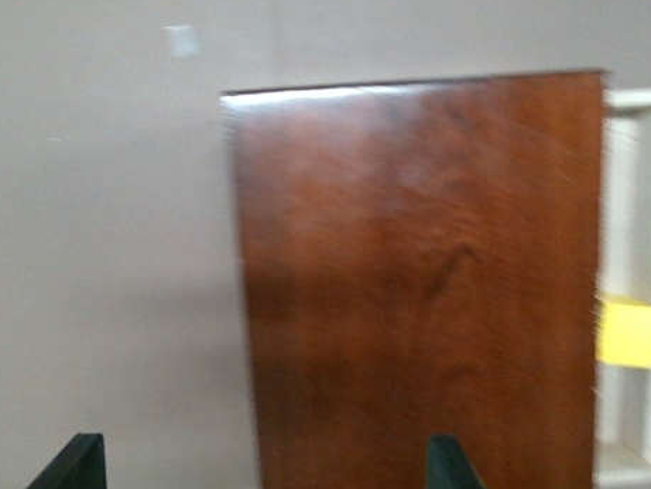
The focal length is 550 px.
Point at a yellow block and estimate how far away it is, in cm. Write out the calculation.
Location: (631, 327)
Edge pixels: (626, 364), (635, 301)
Apparent size = sqrt((635 - 626)^2 + (364 - 301)^2) = 64 px
Actual size: about 5.2 cm
Depth = focal length * actual size / apparent size = 550 * 5.2 / 64 = 44.7 cm
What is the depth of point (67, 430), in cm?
61.7
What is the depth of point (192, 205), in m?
0.579
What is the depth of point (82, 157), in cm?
56.8
